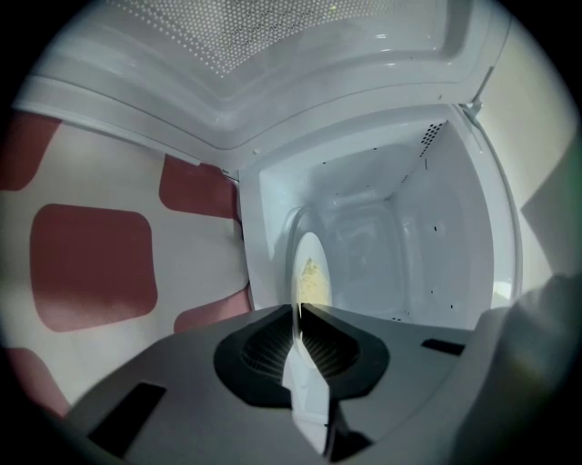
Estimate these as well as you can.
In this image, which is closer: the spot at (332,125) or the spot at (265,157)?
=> the spot at (332,125)
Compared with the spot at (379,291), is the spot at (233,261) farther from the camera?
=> nope
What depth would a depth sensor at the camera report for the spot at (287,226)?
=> 0.150 m
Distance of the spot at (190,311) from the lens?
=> 0.083 m
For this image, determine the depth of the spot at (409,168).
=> 0.142 m
